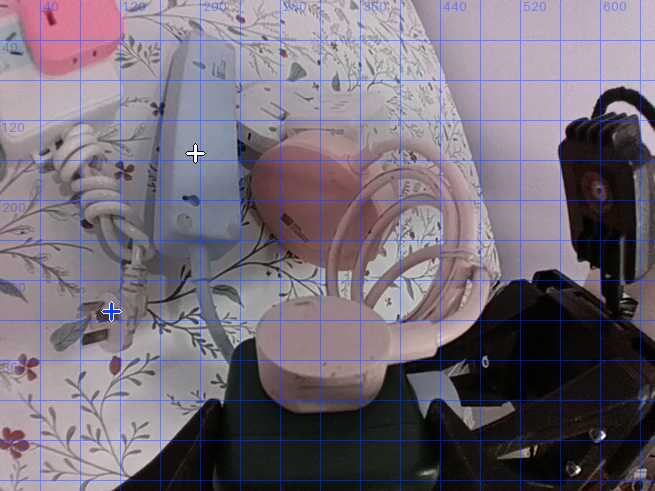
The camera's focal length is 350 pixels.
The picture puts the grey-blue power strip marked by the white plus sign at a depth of 18.1cm.
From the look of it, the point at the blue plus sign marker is 15.4cm from the camera.
